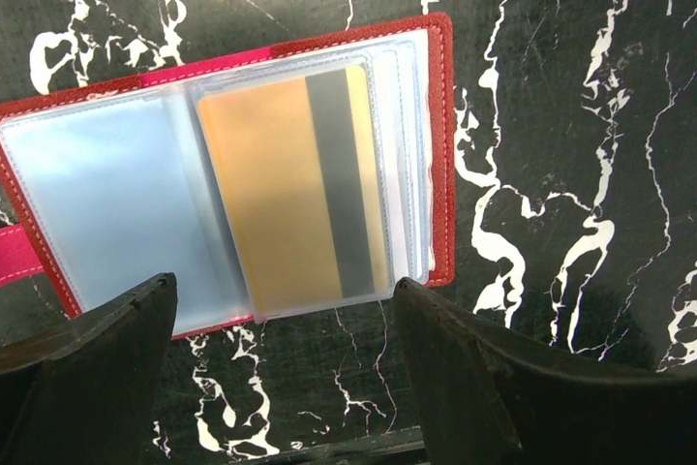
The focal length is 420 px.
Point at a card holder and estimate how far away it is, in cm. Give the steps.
Pixel: (256, 155)
Opposite edges: (28, 232), (449, 148)
Size in pixels = sqrt((449 - 28)**2 + (232 - 148)**2) = 429 px
Real size ~ 15.5 cm
Distance = focal length * real size / size in pixels = 420 * 15.5 / 429 = 15.2 cm
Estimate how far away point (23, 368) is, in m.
0.07
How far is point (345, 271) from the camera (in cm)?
16.2
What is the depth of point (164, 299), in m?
0.14
